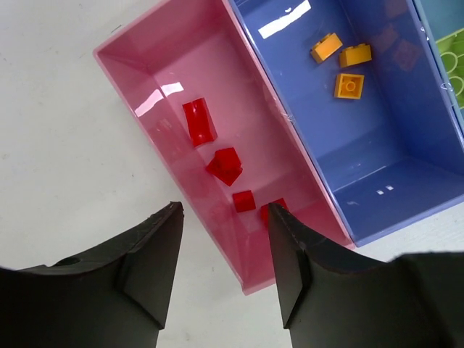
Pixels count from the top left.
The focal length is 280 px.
As a shutter curtain closes across the frame starting from the right, which is hidden last, the red lego at (201,130) or the orange lego at (326,47)?

the red lego

If the photo were cut along a vertical line running between the orange lego at (326,47) and the red lego at (201,130), which piece would hold the red lego at (201,130), the left or right one?

left

